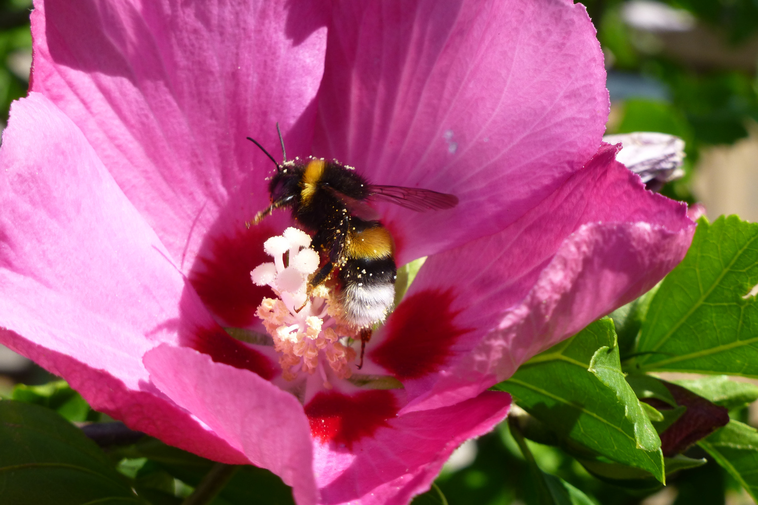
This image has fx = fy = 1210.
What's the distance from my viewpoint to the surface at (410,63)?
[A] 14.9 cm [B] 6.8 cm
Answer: A
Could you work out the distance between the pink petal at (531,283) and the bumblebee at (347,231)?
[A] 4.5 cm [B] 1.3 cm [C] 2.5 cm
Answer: C
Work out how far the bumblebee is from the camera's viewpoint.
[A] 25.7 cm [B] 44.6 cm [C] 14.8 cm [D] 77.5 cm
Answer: C
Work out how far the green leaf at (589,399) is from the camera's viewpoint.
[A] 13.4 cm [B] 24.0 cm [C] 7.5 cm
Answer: A
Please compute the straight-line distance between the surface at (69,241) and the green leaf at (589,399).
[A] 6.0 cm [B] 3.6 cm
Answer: A
